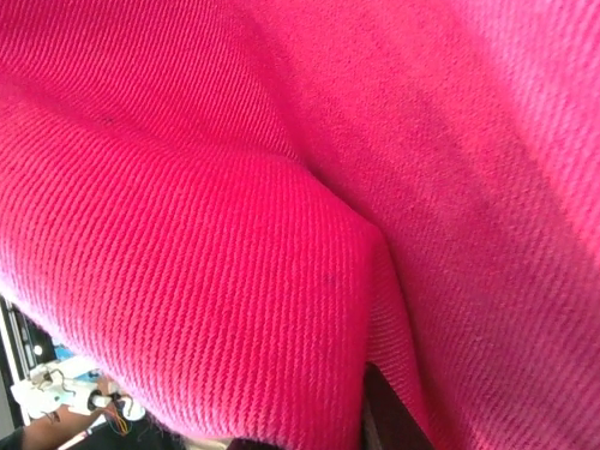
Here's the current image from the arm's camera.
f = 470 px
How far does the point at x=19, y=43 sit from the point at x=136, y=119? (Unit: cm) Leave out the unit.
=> 3.3
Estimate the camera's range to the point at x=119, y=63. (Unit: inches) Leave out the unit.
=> 4.7
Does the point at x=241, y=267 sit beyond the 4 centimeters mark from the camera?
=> Yes.
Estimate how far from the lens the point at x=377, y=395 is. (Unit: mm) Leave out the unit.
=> 77
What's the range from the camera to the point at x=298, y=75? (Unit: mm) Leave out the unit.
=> 115
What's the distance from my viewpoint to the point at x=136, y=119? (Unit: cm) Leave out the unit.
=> 11.4
